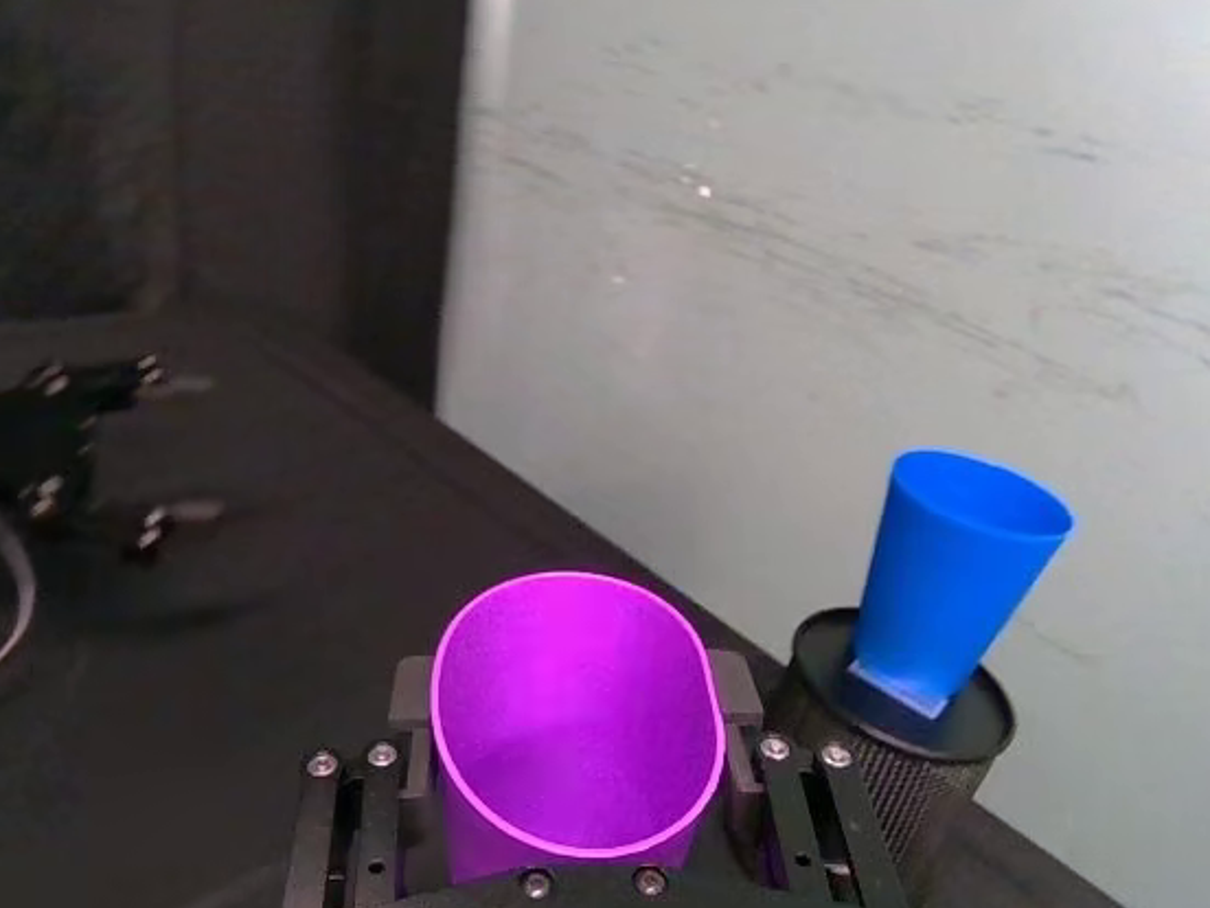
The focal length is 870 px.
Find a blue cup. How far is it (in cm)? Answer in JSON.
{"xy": [969, 529], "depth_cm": 29.2}
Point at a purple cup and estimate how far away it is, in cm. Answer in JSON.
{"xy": [575, 700], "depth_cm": 17.4}
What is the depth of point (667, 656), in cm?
16.1
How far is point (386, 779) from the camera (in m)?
0.136
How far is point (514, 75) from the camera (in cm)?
97.2
